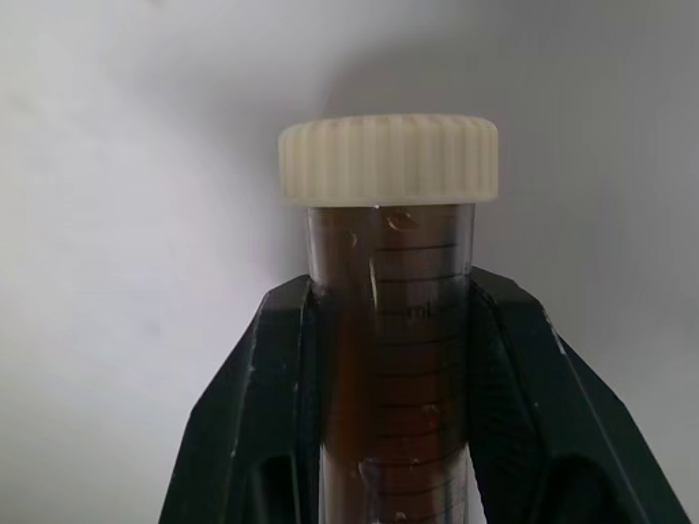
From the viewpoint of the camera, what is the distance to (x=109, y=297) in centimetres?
11.1

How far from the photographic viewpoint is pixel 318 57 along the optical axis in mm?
102

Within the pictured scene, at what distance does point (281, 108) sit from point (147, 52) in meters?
0.028

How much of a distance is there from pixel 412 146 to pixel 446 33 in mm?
42

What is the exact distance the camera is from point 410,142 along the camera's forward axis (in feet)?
0.239

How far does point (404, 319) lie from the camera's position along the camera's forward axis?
0.259 feet

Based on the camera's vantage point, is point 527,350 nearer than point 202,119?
Yes

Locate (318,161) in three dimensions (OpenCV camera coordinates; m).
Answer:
(-0.004, -0.014, 0.076)

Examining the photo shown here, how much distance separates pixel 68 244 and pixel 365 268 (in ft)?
0.222

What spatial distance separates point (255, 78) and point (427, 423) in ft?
0.230

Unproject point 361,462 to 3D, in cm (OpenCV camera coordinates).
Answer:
(0.2, 3.1, 8.4)

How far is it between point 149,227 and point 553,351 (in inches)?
3.13

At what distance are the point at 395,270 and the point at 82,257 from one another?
0.070m

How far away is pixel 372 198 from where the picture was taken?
2.92 inches

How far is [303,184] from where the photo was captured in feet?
0.258

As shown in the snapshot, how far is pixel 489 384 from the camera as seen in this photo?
7.6 cm

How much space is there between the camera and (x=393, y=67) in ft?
0.336

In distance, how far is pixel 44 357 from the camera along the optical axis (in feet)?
0.371

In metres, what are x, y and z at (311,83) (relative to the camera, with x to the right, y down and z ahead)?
(-0.007, -0.035, 0.103)

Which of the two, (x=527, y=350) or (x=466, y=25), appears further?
(x=466, y=25)

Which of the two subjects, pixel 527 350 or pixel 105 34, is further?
pixel 105 34
